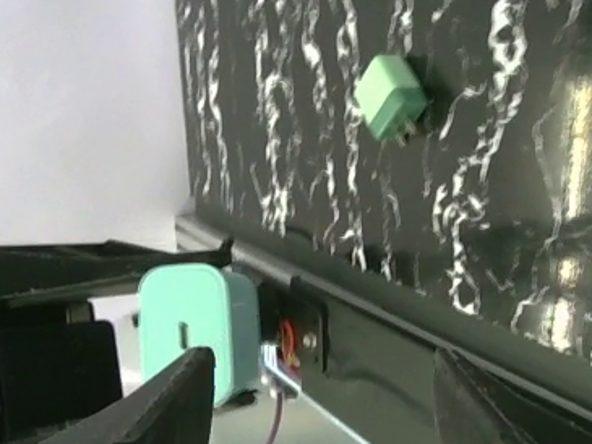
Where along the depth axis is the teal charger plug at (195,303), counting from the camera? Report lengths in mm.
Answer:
189 millimetres
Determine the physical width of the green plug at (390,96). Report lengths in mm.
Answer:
44 millimetres
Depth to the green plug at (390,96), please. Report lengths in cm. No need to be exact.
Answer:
43 centimetres
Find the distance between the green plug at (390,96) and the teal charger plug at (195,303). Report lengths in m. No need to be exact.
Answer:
0.28 metres
